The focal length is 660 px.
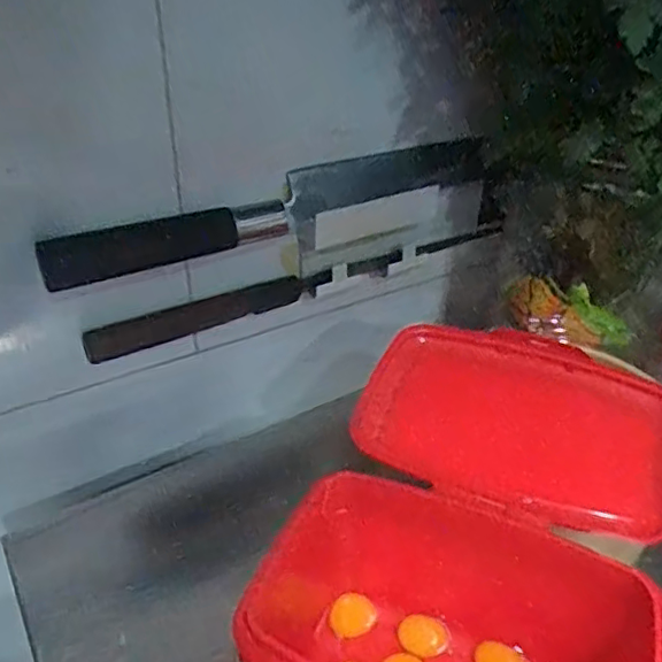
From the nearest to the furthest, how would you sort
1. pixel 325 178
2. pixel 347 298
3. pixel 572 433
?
pixel 572 433
pixel 325 178
pixel 347 298

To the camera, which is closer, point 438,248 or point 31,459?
point 31,459

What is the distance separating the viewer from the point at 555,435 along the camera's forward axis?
1.148 ft

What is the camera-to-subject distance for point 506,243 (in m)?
0.53

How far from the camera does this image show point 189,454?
0.48m

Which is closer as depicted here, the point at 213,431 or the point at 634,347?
the point at 634,347

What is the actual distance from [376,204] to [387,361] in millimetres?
107

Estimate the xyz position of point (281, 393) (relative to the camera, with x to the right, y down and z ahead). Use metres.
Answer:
(-0.039, 0.049, 0.516)

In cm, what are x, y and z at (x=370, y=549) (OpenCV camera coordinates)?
(2.0, 11.0, 33.4)

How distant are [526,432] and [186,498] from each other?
0.27 m

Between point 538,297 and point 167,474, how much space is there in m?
0.29

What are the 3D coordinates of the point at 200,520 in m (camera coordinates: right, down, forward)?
(-0.099, 0.143, 0.503)

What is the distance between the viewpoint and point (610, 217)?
420 mm

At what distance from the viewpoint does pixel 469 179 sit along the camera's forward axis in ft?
1.57

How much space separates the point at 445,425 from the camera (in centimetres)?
36.2

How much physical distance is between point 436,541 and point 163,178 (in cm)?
24.4

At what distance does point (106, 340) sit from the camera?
39.8 centimetres

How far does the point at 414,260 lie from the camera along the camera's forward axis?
0.48 metres

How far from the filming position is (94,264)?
0.37 metres

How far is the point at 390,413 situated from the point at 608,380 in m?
0.12

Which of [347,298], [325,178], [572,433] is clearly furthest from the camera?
[347,298]

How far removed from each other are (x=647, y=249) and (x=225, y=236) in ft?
0.89

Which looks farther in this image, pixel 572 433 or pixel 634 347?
pixel 634 347
